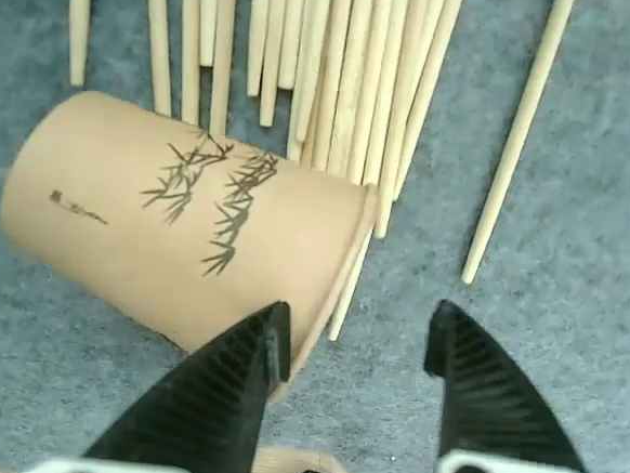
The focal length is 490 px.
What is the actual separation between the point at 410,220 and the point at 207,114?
0.282 ft

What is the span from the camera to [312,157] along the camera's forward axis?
0.178m

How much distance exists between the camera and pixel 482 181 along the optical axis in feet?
0.606

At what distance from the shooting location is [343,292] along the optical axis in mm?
198

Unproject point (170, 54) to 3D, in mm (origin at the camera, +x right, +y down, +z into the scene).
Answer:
(-49, -62, 167)

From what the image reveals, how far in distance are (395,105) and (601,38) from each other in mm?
74

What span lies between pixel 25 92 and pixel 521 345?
22.0 cm

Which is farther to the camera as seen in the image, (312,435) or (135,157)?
(312,435)

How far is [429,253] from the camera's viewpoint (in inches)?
7.72

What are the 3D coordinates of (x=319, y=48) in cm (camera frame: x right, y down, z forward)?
(0.2, -6.2, 16.1)

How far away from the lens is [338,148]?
0.576 ft

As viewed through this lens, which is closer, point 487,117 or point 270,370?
point 270,370

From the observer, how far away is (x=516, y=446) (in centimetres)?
8.0

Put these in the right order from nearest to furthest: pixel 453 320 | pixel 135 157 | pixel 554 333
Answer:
pixel 453 320 < pixel 135 157 < pixel 554 333

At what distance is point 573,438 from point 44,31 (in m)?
0.282

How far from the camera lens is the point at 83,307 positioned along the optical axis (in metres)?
0.205

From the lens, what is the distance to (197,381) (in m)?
0.098

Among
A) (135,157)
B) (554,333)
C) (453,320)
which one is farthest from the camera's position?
(554,333)

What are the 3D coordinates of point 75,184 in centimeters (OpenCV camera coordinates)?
(-7.1, -1.5, 14.6)

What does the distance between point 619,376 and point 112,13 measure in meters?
0.255

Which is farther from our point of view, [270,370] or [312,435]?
[312,435]

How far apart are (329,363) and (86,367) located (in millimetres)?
106

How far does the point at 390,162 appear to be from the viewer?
178 millimetres
